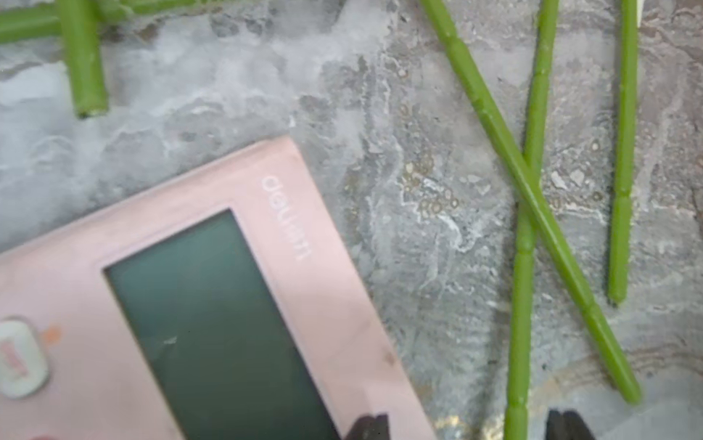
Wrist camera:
1. what is distance of the spot at (498,404) to the camera
(Unit: centimeters)
12.5
2. Is the spot at (130,337) more remote from the camera than the spot at (589,62)? Write 1 for yes and 0 for no.
0
3. How far is the spot at (336,165) from where the picture was taken in centimeters?
12.3
4. Based on this photo, what's the distance between the spot at (130,337) and the spot at (589,62) in centimeters?
13.5
5. Taking depth into account, what's the distance between the spot at (137,80) and the spot at (112,170) in centimeters?
1.9
